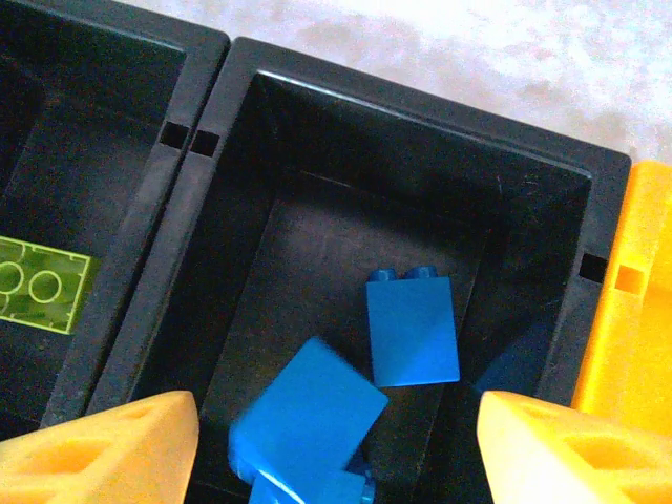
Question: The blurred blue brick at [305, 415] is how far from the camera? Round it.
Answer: The blurred blue brick at [305, 415] sits about 12 cm away.

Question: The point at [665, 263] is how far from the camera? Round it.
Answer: Close to 16 cm.

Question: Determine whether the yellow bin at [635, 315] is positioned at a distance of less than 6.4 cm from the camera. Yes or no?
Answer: No.

